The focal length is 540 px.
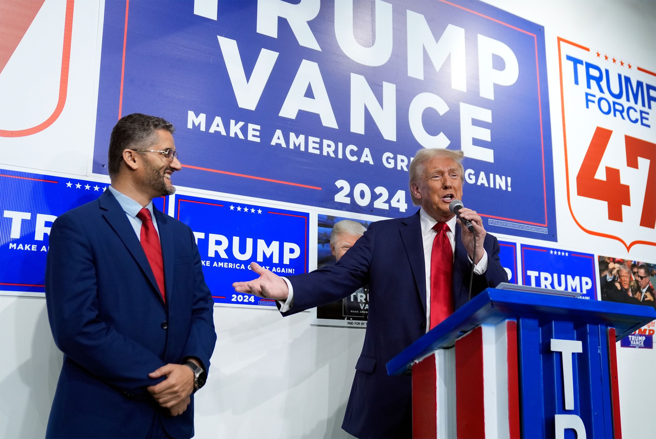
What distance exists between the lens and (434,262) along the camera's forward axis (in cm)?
222

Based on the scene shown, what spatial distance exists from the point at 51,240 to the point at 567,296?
152 cm

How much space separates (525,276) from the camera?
11.5 feet

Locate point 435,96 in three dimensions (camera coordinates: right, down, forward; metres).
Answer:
(0.69, -0.79, 3.47)

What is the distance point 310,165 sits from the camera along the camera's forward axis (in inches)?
114

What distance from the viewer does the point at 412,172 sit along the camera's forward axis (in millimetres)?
2580

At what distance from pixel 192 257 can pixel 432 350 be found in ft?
3.38

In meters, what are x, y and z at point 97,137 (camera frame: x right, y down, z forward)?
(-1.01, -0.36, 2.37)

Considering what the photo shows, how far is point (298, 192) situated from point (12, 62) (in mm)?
1390

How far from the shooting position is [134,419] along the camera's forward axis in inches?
65.0

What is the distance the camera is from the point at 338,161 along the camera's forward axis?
3010 mm

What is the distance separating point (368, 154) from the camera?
3123 millimetres

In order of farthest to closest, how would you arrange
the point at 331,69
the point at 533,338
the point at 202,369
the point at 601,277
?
the point at 601,277 > the point at 331,69 > the point at 202,369 > the point at 533,338

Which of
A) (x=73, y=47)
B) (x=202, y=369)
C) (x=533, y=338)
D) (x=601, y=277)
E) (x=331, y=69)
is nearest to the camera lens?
(x=533, y=338)

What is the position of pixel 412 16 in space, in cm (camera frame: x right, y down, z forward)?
(55, -131, 349)

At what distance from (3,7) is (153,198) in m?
1.05

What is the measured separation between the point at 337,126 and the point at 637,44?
10.6 feet

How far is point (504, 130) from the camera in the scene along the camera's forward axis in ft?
12.2

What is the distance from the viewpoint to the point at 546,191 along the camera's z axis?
3803mm

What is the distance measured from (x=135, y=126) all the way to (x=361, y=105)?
1.47 metres

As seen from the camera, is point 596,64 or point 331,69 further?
point 596,64

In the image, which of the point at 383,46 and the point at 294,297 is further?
the point at 383,46

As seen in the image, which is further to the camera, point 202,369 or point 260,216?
point 260,216
